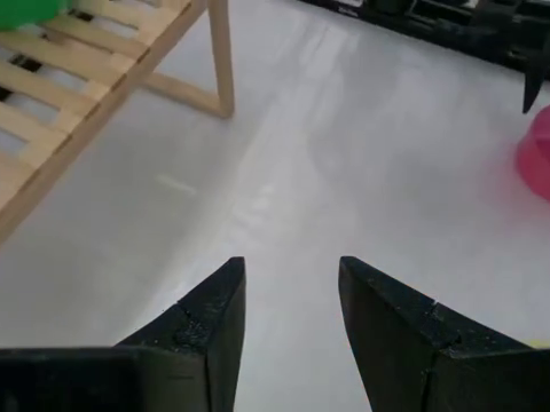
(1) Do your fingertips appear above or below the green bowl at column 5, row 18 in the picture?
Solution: below
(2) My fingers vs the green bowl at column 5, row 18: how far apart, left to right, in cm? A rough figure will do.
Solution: left by 18
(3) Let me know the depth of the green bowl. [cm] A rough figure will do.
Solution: 24
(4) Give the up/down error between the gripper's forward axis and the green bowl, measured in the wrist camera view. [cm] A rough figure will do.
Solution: up by 9
